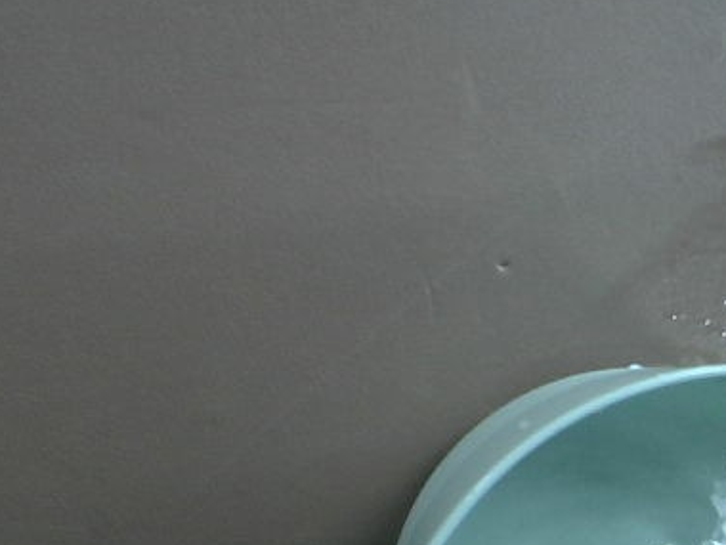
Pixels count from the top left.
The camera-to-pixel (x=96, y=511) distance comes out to eighteen centimetres.
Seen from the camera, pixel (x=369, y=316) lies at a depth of eighteen centimetres.
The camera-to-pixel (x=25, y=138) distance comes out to seventeen centimetres.
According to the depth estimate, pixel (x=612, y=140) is nineteen centimetres from the camera.
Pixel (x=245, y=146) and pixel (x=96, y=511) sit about eight centimetres from each other.
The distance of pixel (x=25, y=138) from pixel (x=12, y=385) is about five centimetres.
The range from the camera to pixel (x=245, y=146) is seventeen centimetres.
